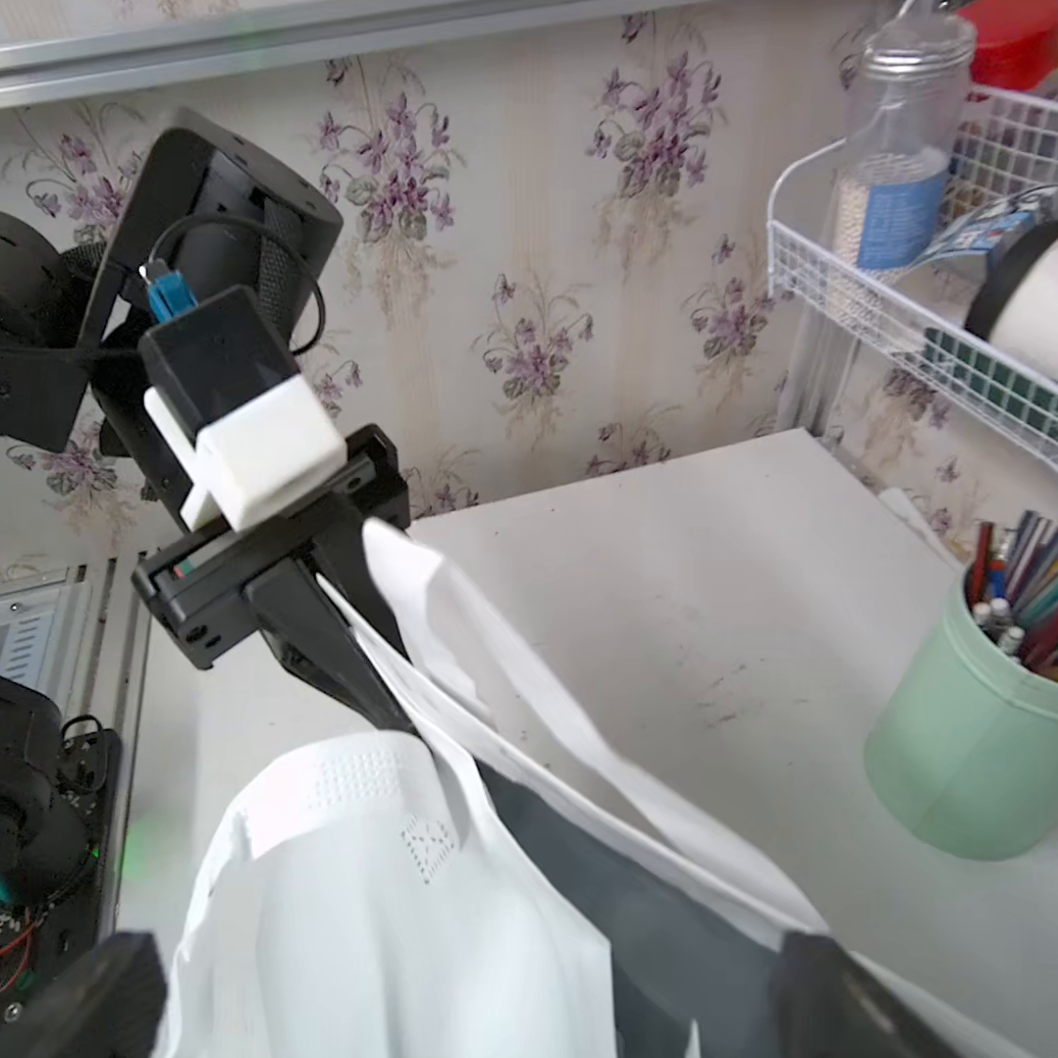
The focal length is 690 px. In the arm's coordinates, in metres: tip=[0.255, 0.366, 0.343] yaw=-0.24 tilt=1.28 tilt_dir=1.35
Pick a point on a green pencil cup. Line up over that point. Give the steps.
Green pencil cup: at (991, 743)
Where the gripper would land: below the picture
Error right in the picture ~ 0.268 m
Error up in the picture ~ 0.182 m
Picture right, in the arm's axes = (cos(yaw), sin(yaw)) = (cos(-0.24), sin(-0.24)) = (0.971, -0.238)
Picture up, in the arm's axes = (-sin(yaw), cos(yaw)) = (0.238, 0.971)
Move = error right * picture right + error up * picture up = 0.268 * (0.971, -0.238) + 0.182 * (0.238, 0.971) = (0.304, 0.113) m
New position = tip + move = (0.255, 0.366) + (0.304, 0.113) = (0.559, 0.479) m
Length of the move = sqrt(0.304**2 + 0.113**2) = 0.324 m
Already lined up (within 0.02 m)? 0.324 >= 0.02, so no
